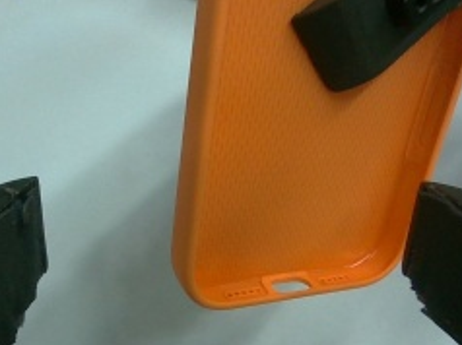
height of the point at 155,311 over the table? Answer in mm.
0 millimeters.
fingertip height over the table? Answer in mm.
103 millimeters.
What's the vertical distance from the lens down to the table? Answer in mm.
197 millimeters.
